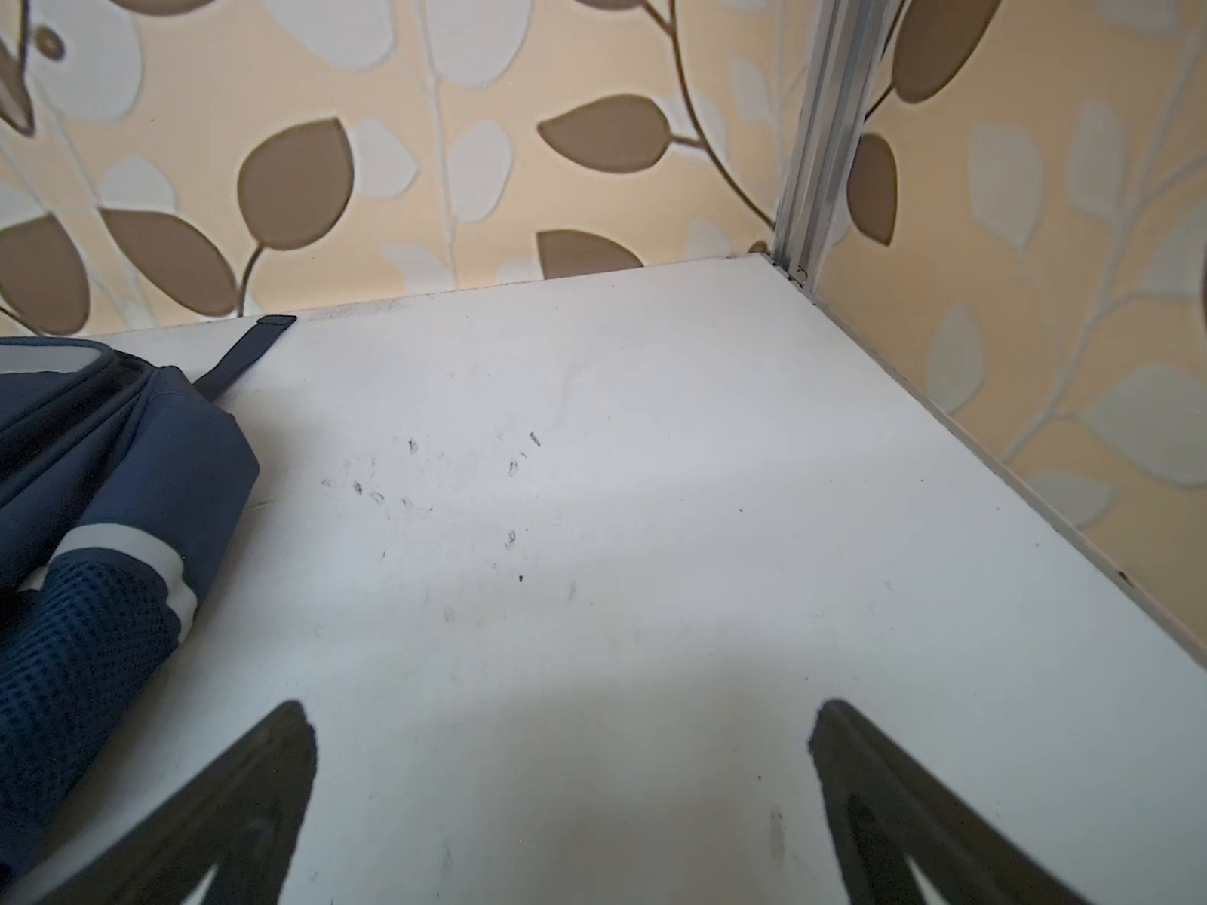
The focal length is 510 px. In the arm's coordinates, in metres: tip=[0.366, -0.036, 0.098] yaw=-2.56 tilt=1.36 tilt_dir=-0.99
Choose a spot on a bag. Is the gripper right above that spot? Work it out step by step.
Bag: at (37, 473)
Where the gripper would land: (571, 869)
Error right in the picture ~ -0.202 m
Error up in the picture ~ 0.105 m
Picture right, in the arm's axes = (cos(yaw), sin(yaw)) = (cos(-2.56), sin(-2.56)) = (-0.836, -0.549)
Picture up, in the arm's axes = (-sin(yaw), cos(yaw)) = (0.549, -0.836)
Move = error right * picture right + error up * picture up = -0.202 * (-0.836, -0.549) + 0.105 * (0.549, -0.836) = (0.227, 0.023) m
Target = tip + move = (0.366, -0.036) + (0.227, 0.023) = (0.593, -0.013) m
Distance to move = sqrt(0.227**2 + 0.023**2) = 0.228 m
Lined up (within 0.02 m)? 0.228 >= 0.02, so no
